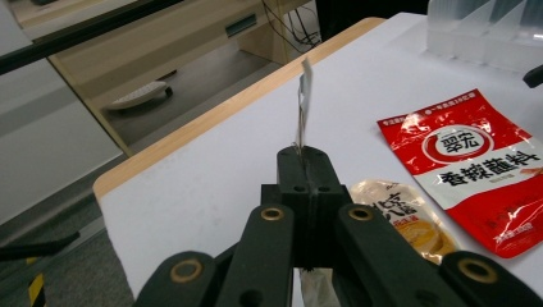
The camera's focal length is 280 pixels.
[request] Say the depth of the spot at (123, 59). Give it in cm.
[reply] Maybe 128 cm.
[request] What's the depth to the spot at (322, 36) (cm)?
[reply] 163 cm.
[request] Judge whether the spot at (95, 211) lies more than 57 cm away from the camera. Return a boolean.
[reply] True
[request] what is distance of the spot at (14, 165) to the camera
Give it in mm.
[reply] The camera is 1157 mm from the spot at (14, 165).
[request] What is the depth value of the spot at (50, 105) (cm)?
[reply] 115 cm from the camera.
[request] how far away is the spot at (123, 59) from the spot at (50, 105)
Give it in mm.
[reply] roughly 358 mm
